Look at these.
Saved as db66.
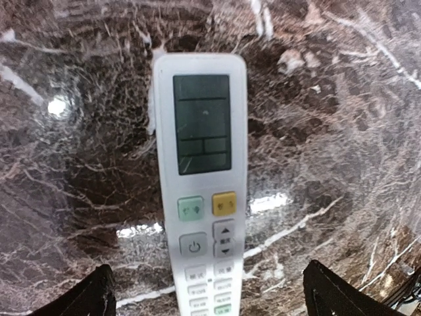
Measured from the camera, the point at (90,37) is 8.0 centimeters away.
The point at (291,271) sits 14.4 centimeters from the camera.
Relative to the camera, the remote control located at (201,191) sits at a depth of 8.8 centimeters.
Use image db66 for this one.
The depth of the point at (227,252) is 9.9 centimeters.
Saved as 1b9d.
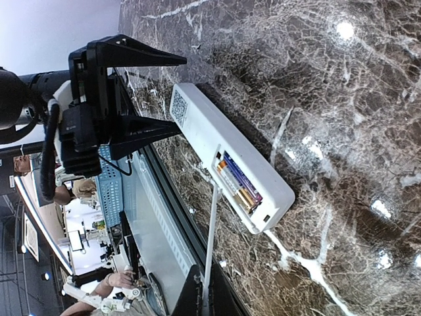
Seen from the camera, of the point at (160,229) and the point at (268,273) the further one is the point at (160,229).
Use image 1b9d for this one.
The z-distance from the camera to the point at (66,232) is 310.5 centimeters.
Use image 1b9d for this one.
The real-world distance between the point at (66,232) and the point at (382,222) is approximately 401.4 centimeters.
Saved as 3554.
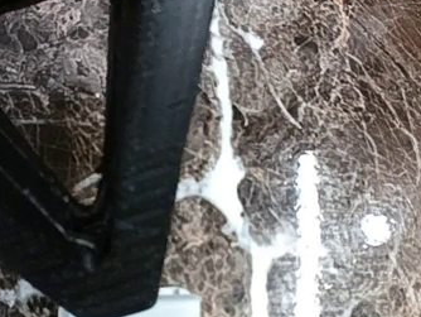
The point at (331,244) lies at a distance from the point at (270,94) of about 5.5 centimeters.
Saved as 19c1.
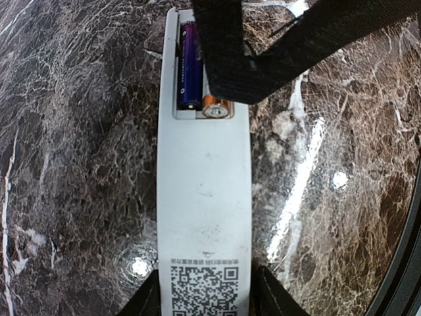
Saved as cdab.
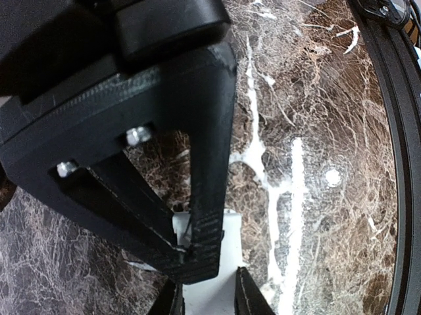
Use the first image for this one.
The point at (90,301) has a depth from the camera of 6.8 centimeters.
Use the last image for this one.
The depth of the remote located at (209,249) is 7.3 centimeters.
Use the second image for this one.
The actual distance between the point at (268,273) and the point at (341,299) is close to 6.6 centimeters.
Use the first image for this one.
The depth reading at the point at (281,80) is 10.6 centimeters.
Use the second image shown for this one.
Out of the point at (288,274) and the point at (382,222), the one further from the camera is the point at (288,274).
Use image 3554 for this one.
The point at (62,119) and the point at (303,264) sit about 9.2 centimeters from each other.
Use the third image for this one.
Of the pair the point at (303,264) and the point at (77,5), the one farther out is the point at (77,5).
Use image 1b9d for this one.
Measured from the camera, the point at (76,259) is 289.5 centimeters away.
